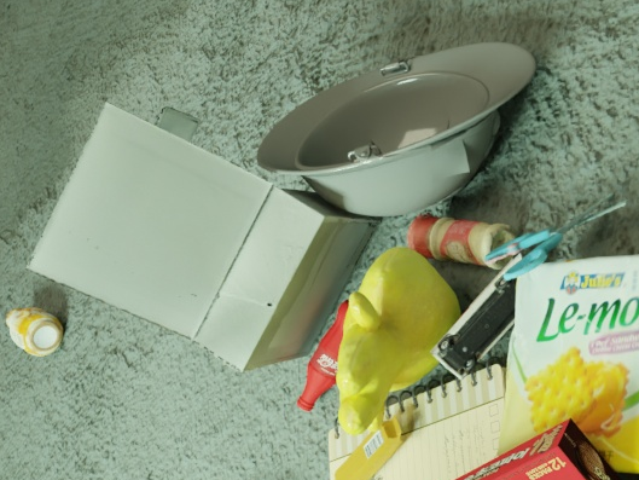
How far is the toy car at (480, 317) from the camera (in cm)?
93.6
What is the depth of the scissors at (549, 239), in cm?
88.1
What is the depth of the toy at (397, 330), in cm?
95.1
